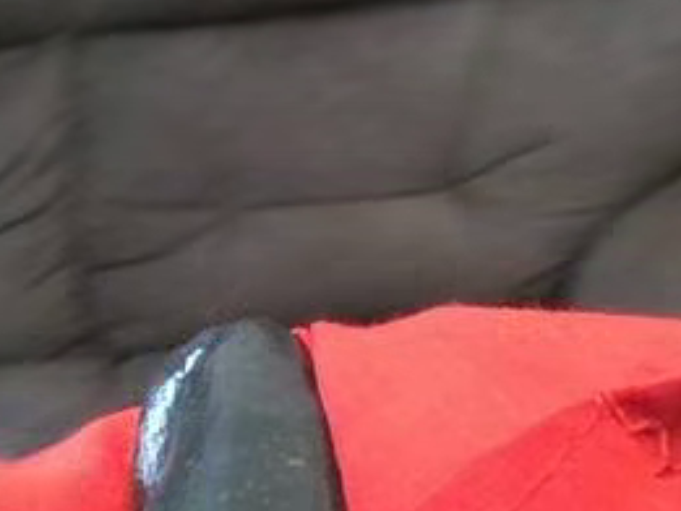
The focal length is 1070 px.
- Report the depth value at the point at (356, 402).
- 0.07 metres.
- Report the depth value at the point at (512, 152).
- 0.98 metres.
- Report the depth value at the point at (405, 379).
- 0.08 metres.
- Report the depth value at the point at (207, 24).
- 0.98 metres.
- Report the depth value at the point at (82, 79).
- 0.98 metres.
